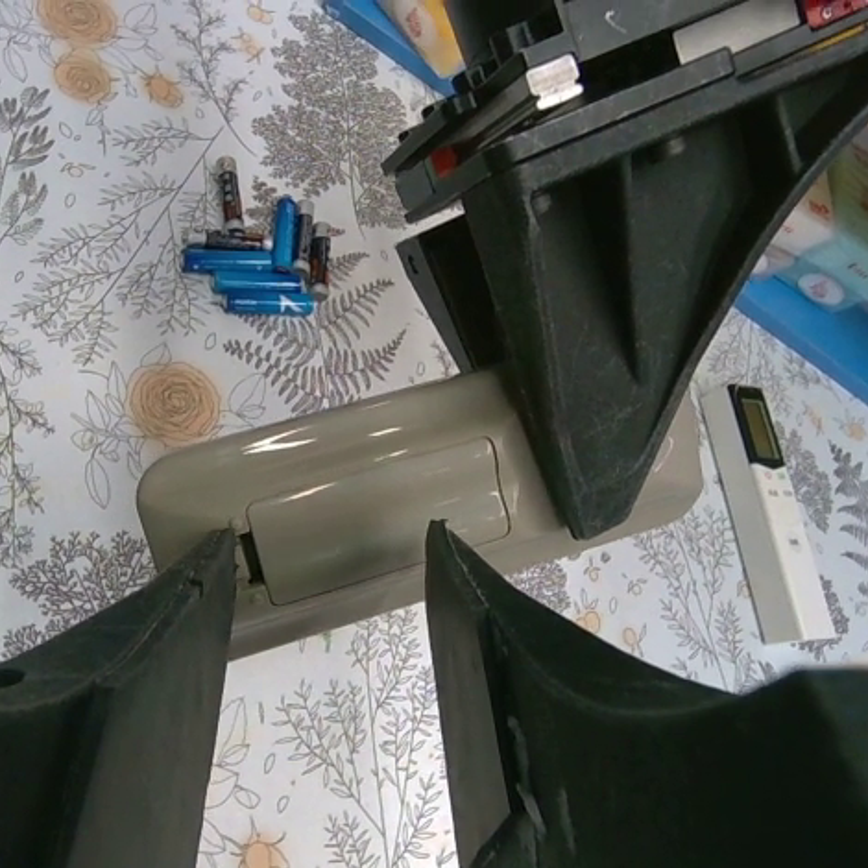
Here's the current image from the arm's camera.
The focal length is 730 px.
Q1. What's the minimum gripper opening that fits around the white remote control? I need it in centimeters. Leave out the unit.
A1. 3.6

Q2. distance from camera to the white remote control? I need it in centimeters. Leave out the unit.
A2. 40.8

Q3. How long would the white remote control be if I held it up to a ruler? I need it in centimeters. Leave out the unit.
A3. 14.7

